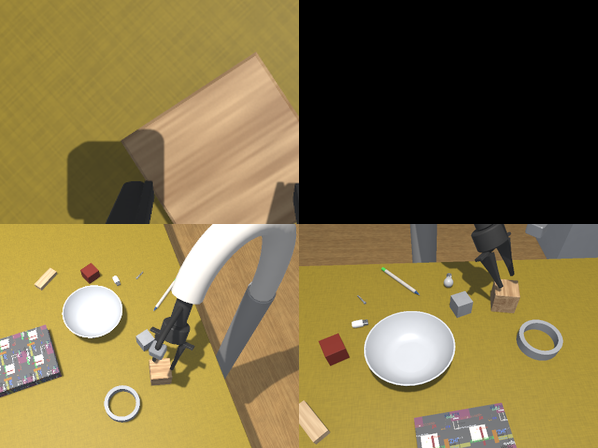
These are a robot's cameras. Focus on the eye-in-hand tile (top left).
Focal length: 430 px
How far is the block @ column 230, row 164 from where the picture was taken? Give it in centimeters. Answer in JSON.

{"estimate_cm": 14.7}

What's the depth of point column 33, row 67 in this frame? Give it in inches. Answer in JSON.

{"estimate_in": 8.7}

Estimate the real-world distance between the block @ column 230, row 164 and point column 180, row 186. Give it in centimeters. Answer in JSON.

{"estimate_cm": 1.9}

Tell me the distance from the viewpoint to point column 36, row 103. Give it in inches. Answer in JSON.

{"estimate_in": 8.7}

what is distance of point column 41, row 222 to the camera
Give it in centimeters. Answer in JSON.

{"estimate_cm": 22.3}

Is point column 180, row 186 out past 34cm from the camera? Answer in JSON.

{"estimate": false}

